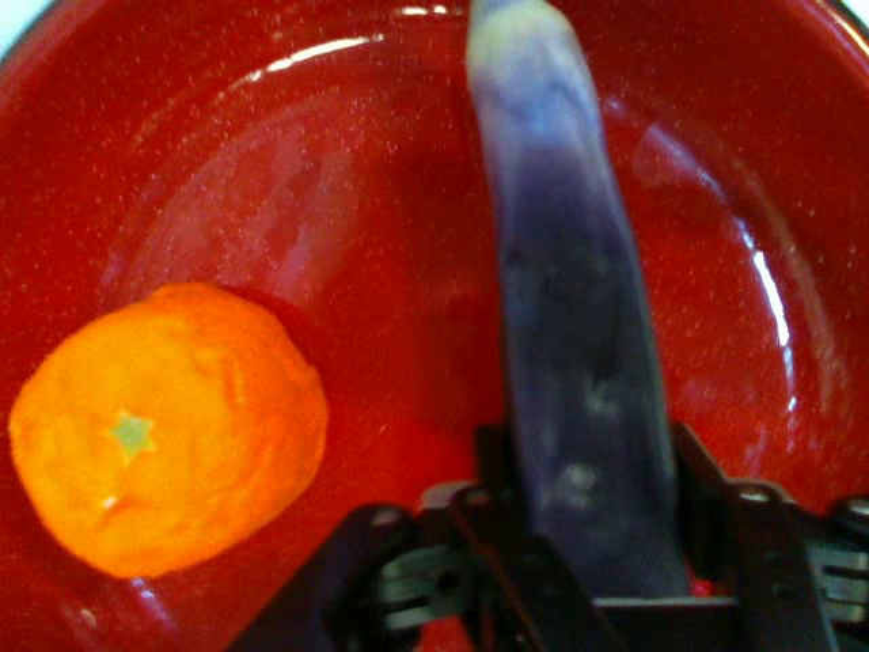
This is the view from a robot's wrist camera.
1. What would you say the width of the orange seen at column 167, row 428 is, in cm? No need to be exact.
I'd put it at 7 cm.
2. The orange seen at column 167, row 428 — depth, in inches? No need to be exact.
The camera is 7 in from the orange seen at column 167, row 428.
